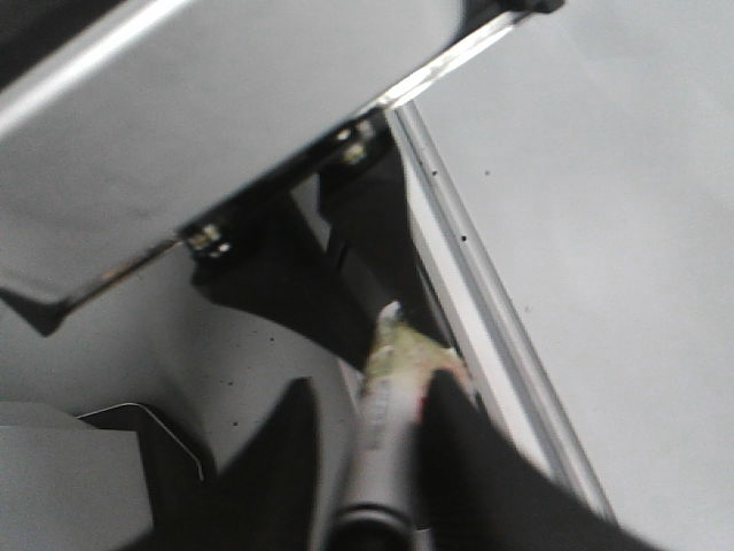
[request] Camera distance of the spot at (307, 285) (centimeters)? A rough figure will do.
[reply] Around 15 cm
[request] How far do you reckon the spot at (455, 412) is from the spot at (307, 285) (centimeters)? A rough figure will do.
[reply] Around 7 cm
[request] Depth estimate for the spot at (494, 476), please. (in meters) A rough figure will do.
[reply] Around 0.08 m
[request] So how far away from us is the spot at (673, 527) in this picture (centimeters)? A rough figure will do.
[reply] Around 23 cm
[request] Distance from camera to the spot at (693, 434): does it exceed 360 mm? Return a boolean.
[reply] False
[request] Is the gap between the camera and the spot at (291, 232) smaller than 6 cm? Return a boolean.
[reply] False
